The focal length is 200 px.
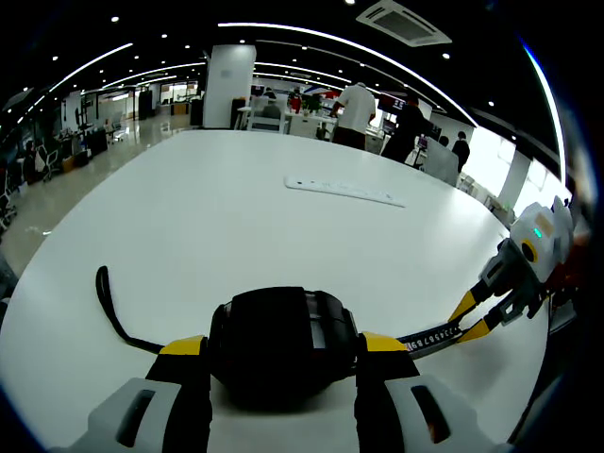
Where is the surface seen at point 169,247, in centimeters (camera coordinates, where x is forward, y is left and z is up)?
(20.3, 14.0, -1.1)

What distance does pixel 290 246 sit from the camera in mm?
242

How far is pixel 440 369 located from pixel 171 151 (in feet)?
2.30

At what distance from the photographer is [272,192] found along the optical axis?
340 mm

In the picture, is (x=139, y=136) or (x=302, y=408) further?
(x=139, y=136)

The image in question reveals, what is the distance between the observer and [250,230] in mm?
251

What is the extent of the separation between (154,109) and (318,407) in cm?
678.0

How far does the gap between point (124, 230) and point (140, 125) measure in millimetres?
6112

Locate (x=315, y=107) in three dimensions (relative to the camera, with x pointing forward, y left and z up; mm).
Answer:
(2936, -436, 2270)

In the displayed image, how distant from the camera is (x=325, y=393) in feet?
0.39

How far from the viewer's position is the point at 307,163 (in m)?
0.51

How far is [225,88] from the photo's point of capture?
3.75 m

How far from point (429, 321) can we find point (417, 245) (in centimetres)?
15.7

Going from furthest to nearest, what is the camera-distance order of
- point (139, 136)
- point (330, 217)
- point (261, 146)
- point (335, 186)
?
point (139, 136), point (261, 146), point (335, 186), point (330, 217)

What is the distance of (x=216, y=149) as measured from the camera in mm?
497

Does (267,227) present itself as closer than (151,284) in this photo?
No

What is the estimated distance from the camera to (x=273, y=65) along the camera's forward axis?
4.52 m

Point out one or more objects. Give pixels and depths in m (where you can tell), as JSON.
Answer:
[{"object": "air vent", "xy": [396, 21]}, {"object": "black tape measure", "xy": [284, 341], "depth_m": 0.071}, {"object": "broad white pillar", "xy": [228, 87], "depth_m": 3.759}]
